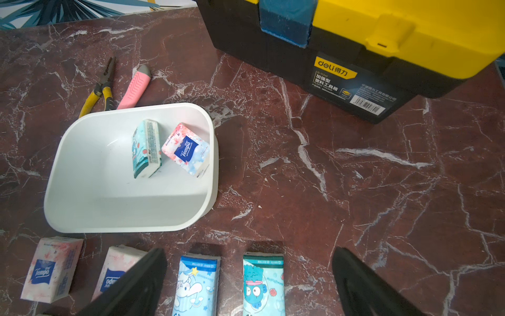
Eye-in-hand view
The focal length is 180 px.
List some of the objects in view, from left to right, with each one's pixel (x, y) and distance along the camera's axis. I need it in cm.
- tissue pack: [49, 277], 25.6 cm
- white plastic tray: [92, 187], 30.6 cm
- yellow pliers: [103, 87], 35.8 cm
- tissue pack: [119, 259], 24.9 cm
- pink utility knife: [141, 78], 34.9 cm
- tissue pack: [146, 152], 26.4 cm
- tissue pack: [187, 149], 27.6 cm
- tissue pack: [196, 291], 22.7 cm
- tissue pack: [263, 284], 22.0 cm
- yellow black toolbox: [367, 59], 18.3 cm

